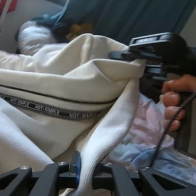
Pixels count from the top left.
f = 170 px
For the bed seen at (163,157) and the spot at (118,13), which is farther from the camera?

the spot at (118,13)

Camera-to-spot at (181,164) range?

approximately 0.59 m

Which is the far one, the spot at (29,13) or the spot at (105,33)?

the spot at (105,33)

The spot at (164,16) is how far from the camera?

approximately 1.70 m

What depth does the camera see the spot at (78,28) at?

approximately 1.30 m

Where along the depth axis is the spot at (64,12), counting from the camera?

approximately 1.32 m

